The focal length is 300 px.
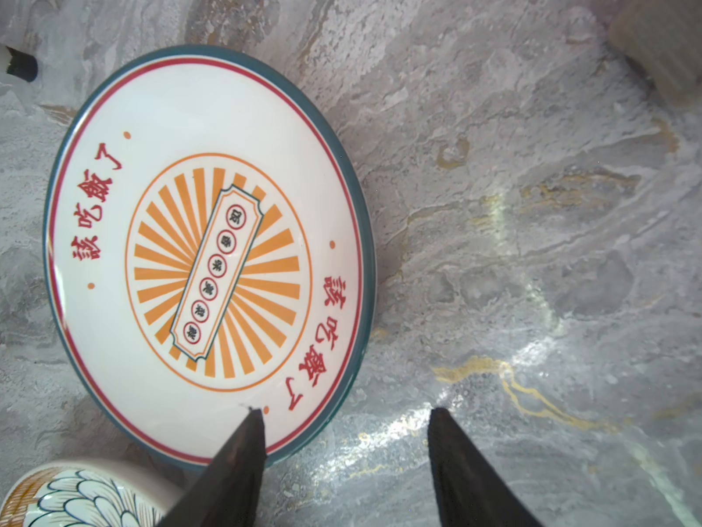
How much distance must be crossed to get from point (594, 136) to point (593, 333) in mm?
75

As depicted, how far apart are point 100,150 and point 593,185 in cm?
24.4

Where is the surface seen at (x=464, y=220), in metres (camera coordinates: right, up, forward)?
(0.051, 0.018, 0.134)

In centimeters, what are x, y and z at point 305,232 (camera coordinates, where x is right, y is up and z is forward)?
(-2.3, 1.5, 14.6)

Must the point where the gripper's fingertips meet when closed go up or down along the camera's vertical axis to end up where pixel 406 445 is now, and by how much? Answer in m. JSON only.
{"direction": "down", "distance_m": 0.037}

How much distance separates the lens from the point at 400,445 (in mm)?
152

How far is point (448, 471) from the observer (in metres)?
0.080

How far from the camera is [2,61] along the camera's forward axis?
7.02 inches

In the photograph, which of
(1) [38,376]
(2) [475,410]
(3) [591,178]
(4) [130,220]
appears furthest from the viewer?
(1) [38,376]

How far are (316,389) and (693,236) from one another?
162 mm

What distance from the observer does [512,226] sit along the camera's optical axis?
0.424 feet

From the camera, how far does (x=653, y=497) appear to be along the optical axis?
0.126 meters

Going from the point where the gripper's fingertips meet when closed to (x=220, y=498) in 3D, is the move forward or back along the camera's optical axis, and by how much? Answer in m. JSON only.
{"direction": "back", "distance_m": 0.032}

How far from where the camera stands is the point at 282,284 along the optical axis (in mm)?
154

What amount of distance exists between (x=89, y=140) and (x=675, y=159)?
27.3cm

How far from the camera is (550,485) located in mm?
136

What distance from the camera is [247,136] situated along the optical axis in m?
0.146

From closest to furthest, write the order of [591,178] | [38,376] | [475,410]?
[591,178] → [475,410] → [38,376]

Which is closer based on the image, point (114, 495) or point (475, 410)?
point (475, 410)

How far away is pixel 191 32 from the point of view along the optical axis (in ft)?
0.524

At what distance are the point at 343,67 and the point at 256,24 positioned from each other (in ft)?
0.176

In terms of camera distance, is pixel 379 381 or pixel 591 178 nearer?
pixel 591 178

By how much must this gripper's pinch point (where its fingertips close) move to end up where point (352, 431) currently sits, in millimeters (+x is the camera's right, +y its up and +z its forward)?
(4, -35, 63)

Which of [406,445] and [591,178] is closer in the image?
[591,178]

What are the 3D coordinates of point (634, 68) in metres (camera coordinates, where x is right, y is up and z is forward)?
(0.108, 0.070, 0.113)

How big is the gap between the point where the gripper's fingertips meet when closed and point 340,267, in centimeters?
6.2

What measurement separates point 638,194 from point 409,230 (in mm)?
88
